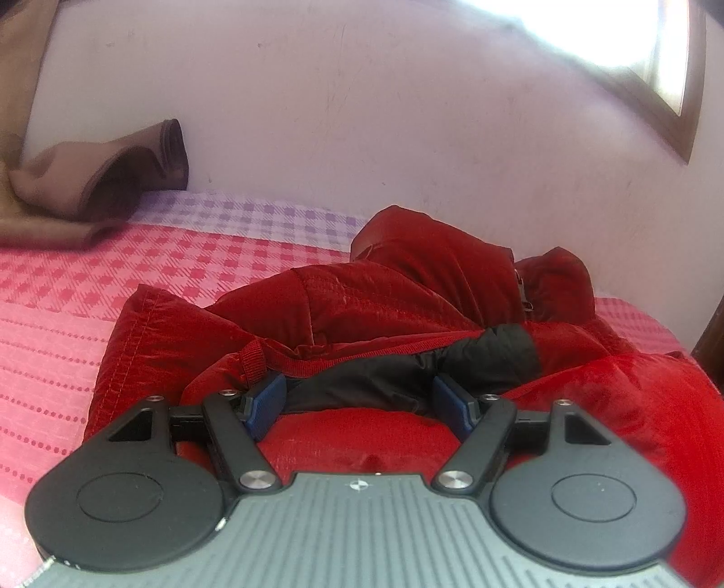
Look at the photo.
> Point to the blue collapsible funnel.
no blue collapsible funnel visible
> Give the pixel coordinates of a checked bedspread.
x=113, y=271
